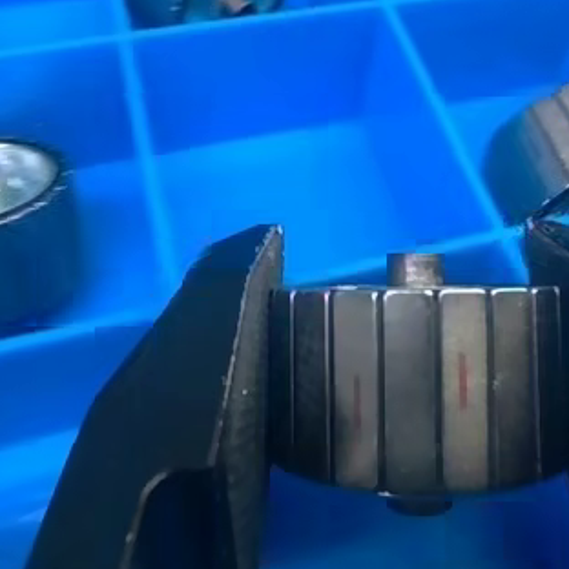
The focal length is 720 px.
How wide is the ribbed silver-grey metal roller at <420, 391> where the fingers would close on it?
3.1 cm
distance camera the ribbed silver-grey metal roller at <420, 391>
7.3 cm
